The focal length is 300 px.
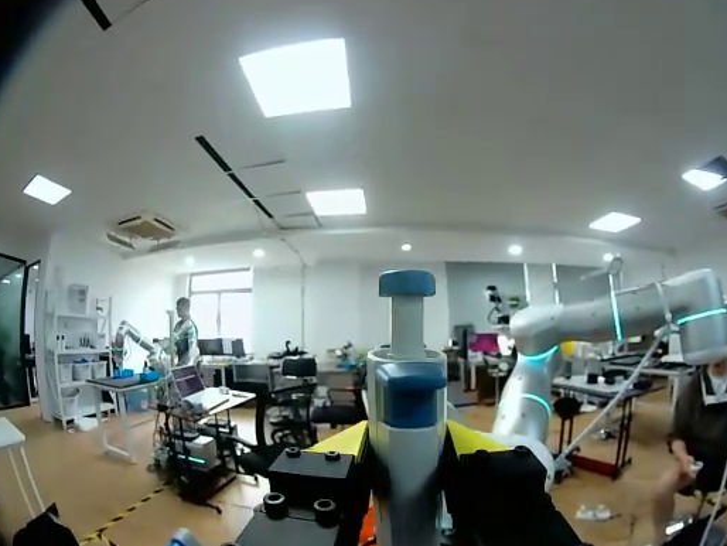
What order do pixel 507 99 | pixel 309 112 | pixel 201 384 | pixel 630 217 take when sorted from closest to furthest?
pixel 507 99, pixel 309 112, pixel 201 384, pixel 630 217

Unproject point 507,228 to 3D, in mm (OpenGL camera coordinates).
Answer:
(2003, 680, -3892)

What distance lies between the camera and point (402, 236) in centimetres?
419.9

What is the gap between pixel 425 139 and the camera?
7.008 feet

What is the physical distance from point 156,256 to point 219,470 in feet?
12.384

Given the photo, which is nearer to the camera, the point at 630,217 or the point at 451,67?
the point at 451,67

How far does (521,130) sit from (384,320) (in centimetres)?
395.2

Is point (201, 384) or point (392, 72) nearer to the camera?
point (392, 72)

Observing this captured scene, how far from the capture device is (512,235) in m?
3.929

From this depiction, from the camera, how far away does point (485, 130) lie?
1951 millimetres

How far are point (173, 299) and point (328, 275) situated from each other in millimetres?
3456

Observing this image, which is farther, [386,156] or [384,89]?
[386,156]

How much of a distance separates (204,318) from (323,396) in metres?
3.418

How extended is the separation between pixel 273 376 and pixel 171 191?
340.6cm

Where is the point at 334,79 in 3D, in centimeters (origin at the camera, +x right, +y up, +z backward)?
(-20.4, 111.8, -147.2)

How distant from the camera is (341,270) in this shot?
17.908 ft

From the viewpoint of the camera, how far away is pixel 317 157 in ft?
7.847

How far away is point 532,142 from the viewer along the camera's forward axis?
197.6cm

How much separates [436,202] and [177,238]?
3.697m

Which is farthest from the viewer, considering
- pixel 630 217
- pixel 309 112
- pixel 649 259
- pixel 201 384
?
pixel 649 259

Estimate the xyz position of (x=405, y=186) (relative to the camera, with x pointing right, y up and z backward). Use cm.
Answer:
(40.0, 88.5, -293.2)

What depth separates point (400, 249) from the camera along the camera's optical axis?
477.7cm

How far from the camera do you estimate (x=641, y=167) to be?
1.796 meters
